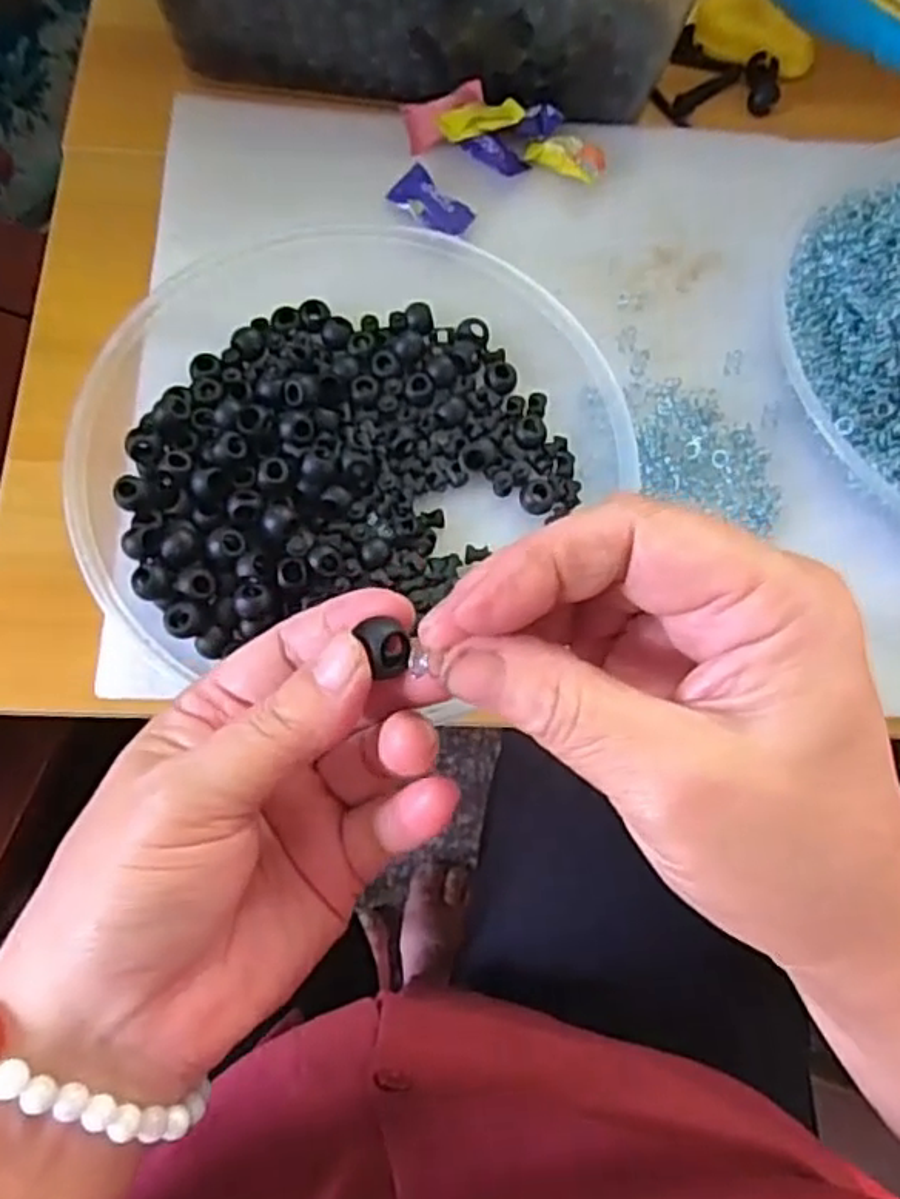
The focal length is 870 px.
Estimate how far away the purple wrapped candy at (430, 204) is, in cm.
43.7
